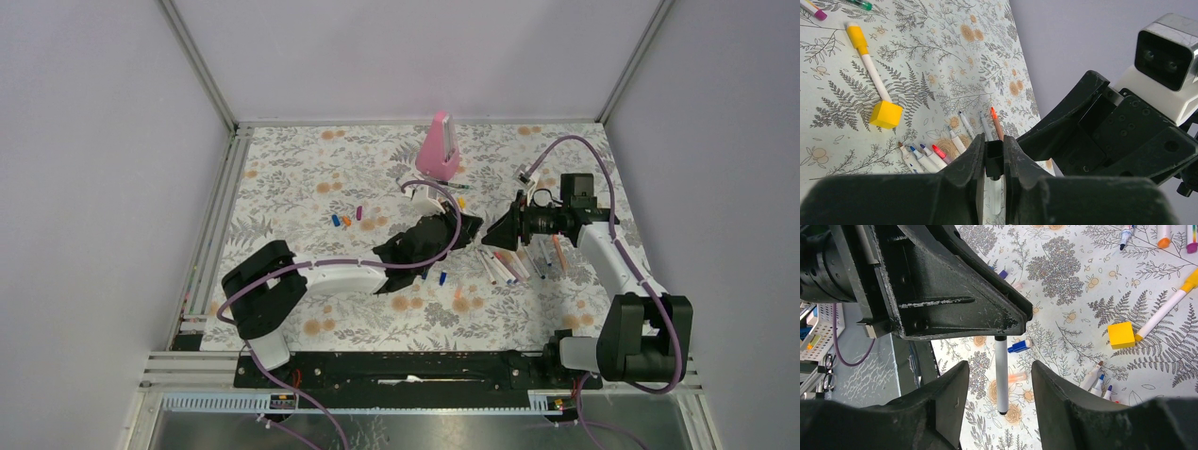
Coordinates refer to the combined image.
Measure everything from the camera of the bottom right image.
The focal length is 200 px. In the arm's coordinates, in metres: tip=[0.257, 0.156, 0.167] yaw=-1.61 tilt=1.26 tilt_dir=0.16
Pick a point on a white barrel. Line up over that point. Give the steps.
White barrel: pixel (1001, 380)
Spot straight below the gripper: (999, 364)
Error right in the picture ≈ -0.004 m
Error up in the picture ≈ -0.010 m
Picture right, in the arm's axes = (cos(yaw), sin(yaw)) = (cos(-1.61), sin(-1.61)) = (-0.039, -0.999)
Picture up, in the arm's axes = (-sin(yaw), cos(yaw)) = (0.999, -0.039)
Move = error right · picture right + error up · picture up = -0.004 · (-0.039, -0.999) + (-0.010) · (0.999, -0.039) = (-0.010, 0.004) m
New position = tip + move = (0.257, 0.156) + (-0.010, 0.004) = (0.247, 0.160) m
Distance to move = √((-0.010)² + 0.004²) = 0.011 m
Lined up already (within 0.02 m)? 0.011 < 0.02, so yes
